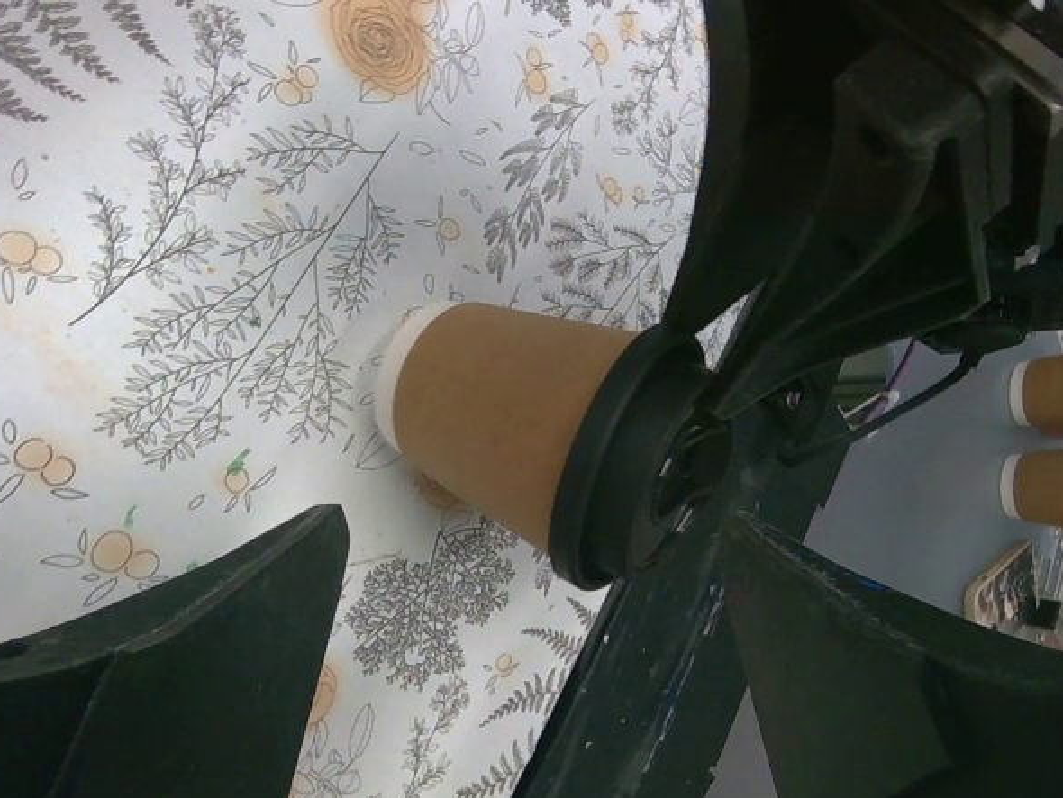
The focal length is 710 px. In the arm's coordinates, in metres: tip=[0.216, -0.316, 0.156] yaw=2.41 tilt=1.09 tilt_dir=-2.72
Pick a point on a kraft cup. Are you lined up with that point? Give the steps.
Kraft cup: at (485, 388)
Spot straight below the gripper: (301, 506)
Gap right in the image ≈ 0.031 m
Gap up in the image ≈ 0.039 m
Image right, in the arm's axes = (cos(yaw), sin(yaw)) = (cos(2.41), sin(2.41)) = (-0.744, 0.668)
Image up, in the arm's axes = (-sin(yaw), cos(yaw)) = (-0.668, -0.744)
Move = gap right × image right + gap up × image up = 0.031 × (-0.744, 0.668) + 0.039 × (-0.668, -0.744) = (-0.049, -0.008) m
Goal = tip + move = (0.216, -0.316) + (-0.049, -0.008) = (0.167, -0.324) m
Length of the move = √((-0.049)² + (-0.008)²) = 0.050 m
Lined up (within 0.02 m)? 0.050 ≥ 0.02, so no
